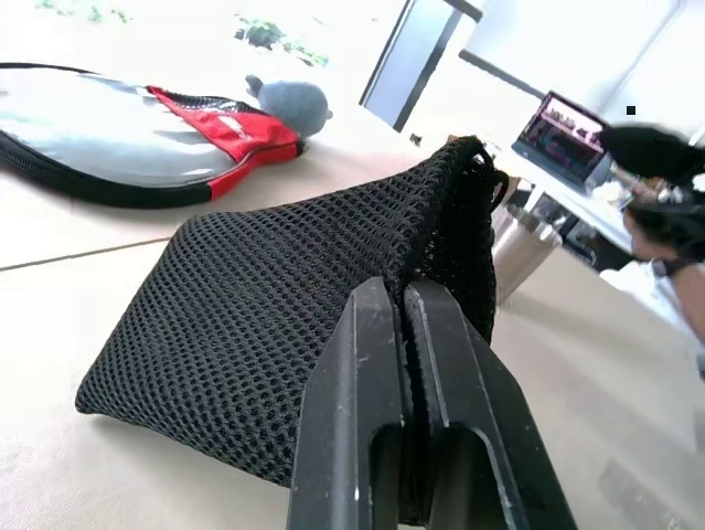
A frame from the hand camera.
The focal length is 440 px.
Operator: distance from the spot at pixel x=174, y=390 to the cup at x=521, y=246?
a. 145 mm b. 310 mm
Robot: b
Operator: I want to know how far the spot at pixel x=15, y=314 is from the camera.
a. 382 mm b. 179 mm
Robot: b
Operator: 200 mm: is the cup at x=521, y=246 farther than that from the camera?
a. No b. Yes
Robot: b
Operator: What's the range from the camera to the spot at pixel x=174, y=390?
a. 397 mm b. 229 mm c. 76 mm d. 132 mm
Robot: d
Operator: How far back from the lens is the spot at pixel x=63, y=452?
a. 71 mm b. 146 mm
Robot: b
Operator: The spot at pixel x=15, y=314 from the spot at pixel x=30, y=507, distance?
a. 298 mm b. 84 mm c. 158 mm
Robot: b
